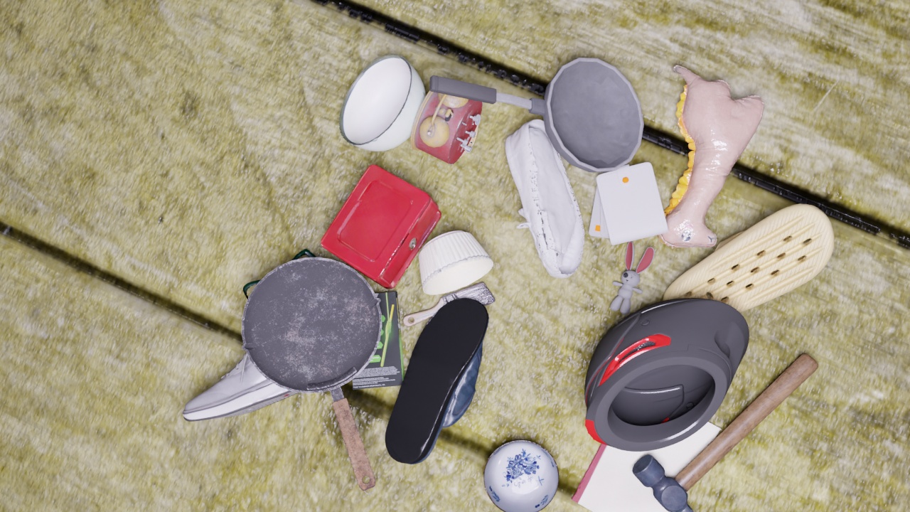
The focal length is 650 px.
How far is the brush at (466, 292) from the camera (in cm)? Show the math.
Opposite edges: (402, 320), (493, 295)
Real span parallel to the image plane ~ 15.1 cm
Span in pixels = sqrt((493 - 402)**2 + (320 - 295)**2) = 94 px
Distance from the camera = focal length * real span / span in pixels = 650 * 15.1 / 94 = 104.4 cm
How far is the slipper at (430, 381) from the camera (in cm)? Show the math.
Opposite edges: (468, 298), (411, 464)
Real span parallel to the image plane ~ 27.1 cm
Span in pixels = sqrt((468 - 411)**2 + (464 - 298)**2) = 176 px
Distance from the camera = focal length * real span / span in pixels = 650 * 27.1 / 176 = 100.1 cm
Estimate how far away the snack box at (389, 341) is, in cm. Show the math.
Opposite edges: (378, 292), (383, 387)
Real span parallel to the image plane ~ 15.1 cm
Span in pixels = sqrt((383 - 378)**2 + (387 - 292)**2) = 95 px
Distance from the camera = focal length * real span / span in pixels = 650 * 15.1 / 95 = 103.3 cm
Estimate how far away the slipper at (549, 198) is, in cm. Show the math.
Opposite edges: (517, 129), (570, 274)
Real span parallel to the image plane ~ 24.0 cm
Span in pixels = sqrt((570 - 517)**2 + (274 - 129)**2) = 154 px
Distance from the camera = focal length * real span / span in pixels = 650 * 24.0 / 154 = 101.3 cm
